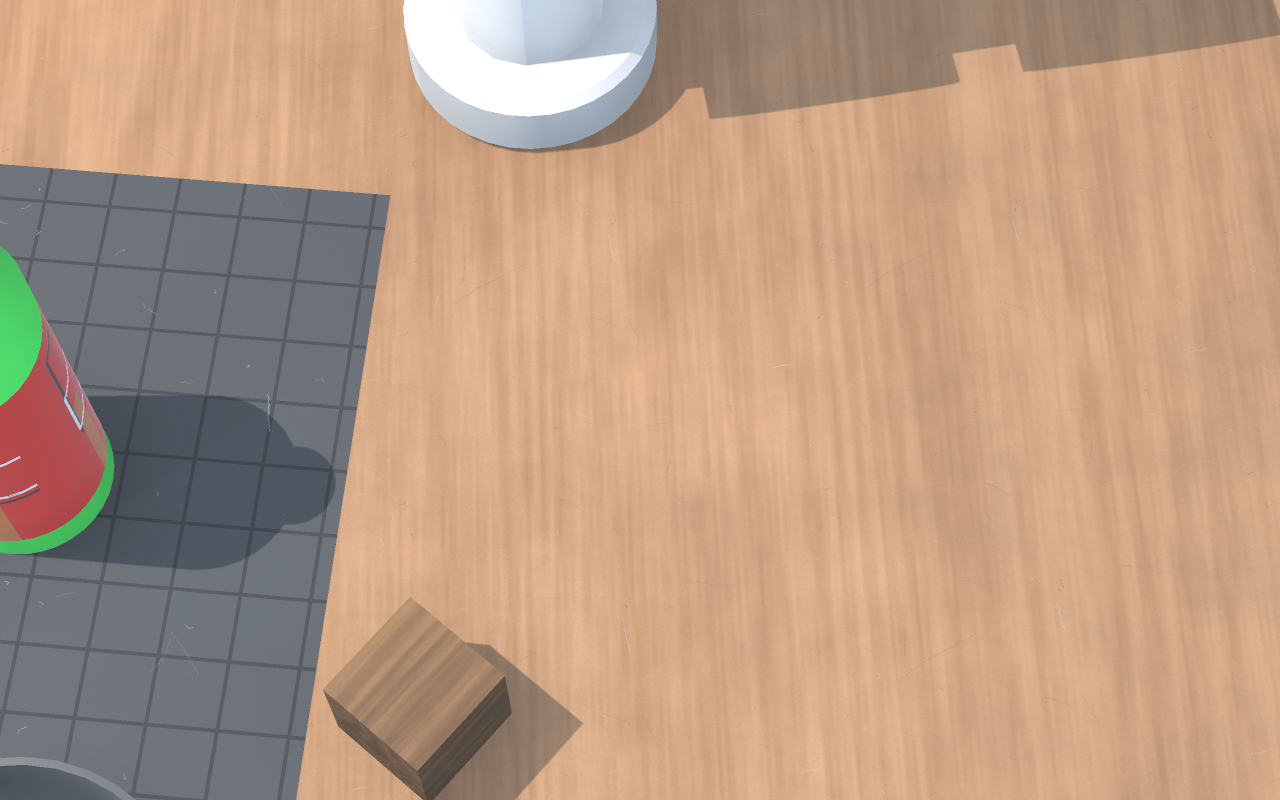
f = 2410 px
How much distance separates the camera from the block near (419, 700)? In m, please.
0.890

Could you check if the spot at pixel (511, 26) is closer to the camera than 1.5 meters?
yes

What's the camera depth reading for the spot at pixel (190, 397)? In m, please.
0.993

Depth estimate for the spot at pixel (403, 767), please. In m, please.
0.896

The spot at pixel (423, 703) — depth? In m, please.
0.889

